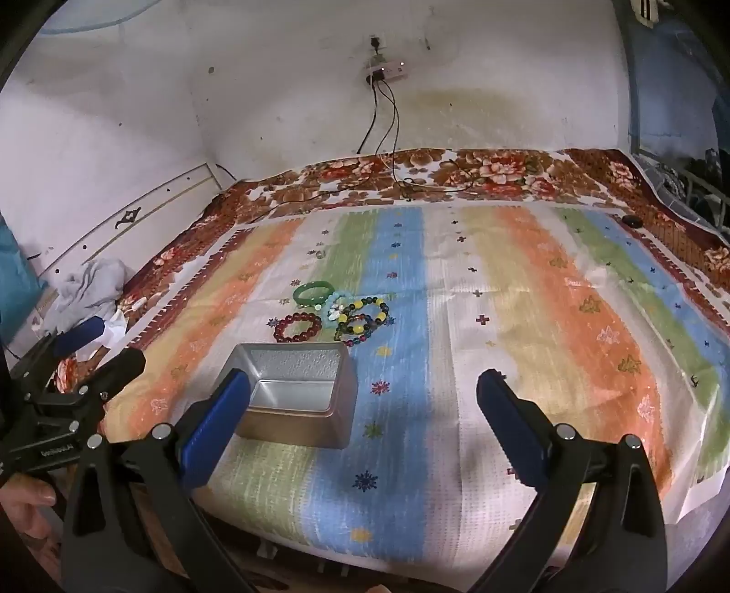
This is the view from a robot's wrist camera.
Measured from the camera, pixel [585, 243] is 48.9cm away.
Pixel [475, 269] lies at roughly 47.5cm from the camera.
The depth of pixel [249, 441] exceeds that of pixel [367, 485] by 5.5cm.
